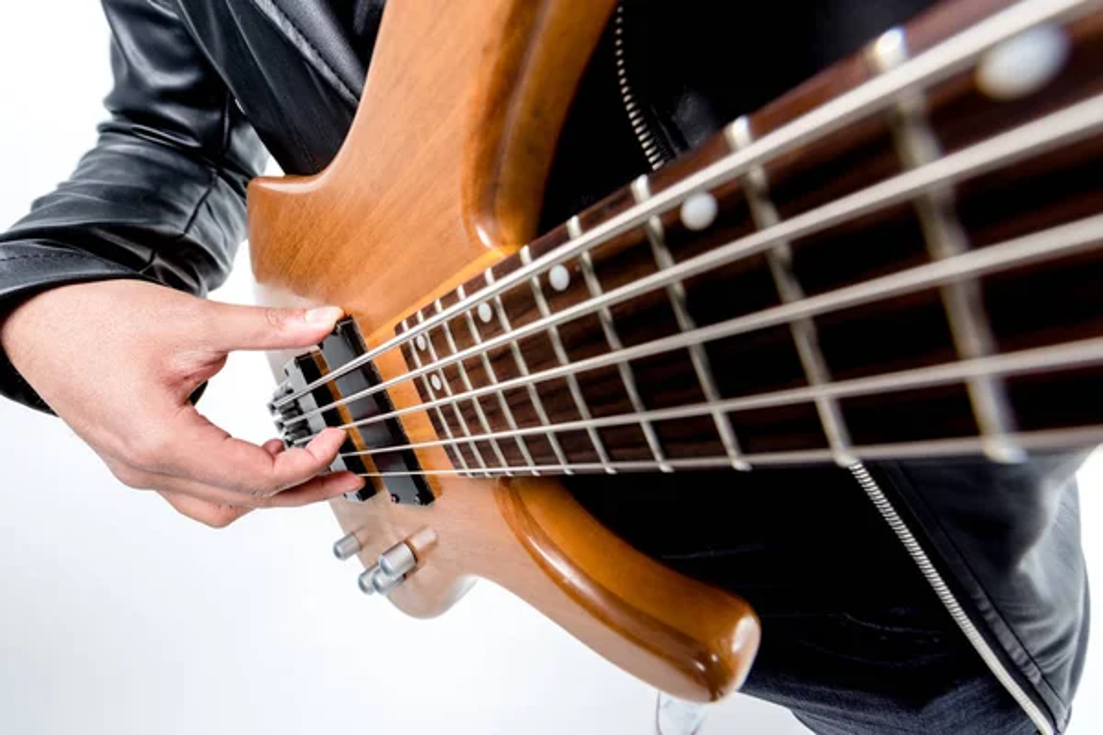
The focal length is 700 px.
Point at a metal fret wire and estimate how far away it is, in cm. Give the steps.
Location: (943, 247)
Edge pixels: (885, 33), (1006, 460)
Apparent span = √((1006 − 885)² + (460 − 33)²) = 444 px
Real span ≈ 4.6 cm
Distance from the camera = focal length × real span / apparent span = 700 × 4.6 / 444 = 7.3 cm
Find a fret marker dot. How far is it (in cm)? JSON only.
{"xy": [1023, 63], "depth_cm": 6.3}
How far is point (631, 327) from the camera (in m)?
0.101
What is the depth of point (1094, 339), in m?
0.068
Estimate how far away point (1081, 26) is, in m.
0.061
